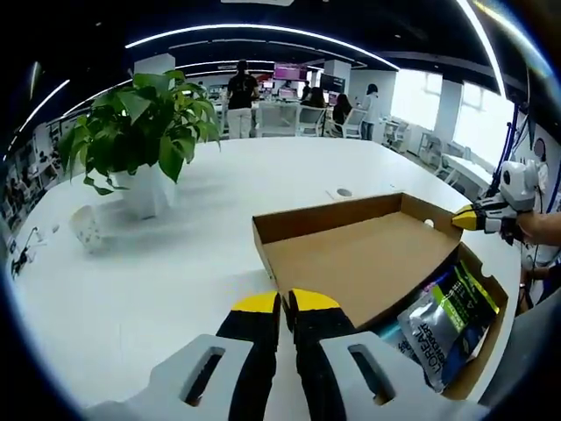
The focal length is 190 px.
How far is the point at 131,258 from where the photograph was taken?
23.8 cm

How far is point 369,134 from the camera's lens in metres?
3.27

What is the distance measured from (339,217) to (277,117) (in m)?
2.03

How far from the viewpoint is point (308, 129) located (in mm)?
2549

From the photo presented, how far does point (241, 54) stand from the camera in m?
4.38

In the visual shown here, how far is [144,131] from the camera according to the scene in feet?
0.68

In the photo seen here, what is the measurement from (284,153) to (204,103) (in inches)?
16.21

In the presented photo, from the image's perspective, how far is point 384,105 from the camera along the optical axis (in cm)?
449.5

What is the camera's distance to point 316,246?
226mm

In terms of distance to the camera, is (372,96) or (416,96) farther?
(416,96)

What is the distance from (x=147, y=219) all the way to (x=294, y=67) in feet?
11.32

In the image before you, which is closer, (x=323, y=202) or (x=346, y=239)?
(x=346, y=239)

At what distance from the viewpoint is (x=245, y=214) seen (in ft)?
1.22

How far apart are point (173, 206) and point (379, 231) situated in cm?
42.1

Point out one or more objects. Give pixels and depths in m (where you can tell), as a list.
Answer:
- opened cardboard lid (359,258): 0.200 m
- leafy potted plant (140,123): 0.198 m
- white desk (131,289)
- shoe box (492,289)

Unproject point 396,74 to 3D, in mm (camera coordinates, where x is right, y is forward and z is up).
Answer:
(3385, 3789, 4130)

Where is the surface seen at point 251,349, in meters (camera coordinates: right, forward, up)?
(-0.013, 0.053, -0.052)

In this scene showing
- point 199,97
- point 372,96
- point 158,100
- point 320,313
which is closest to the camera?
point 320,313
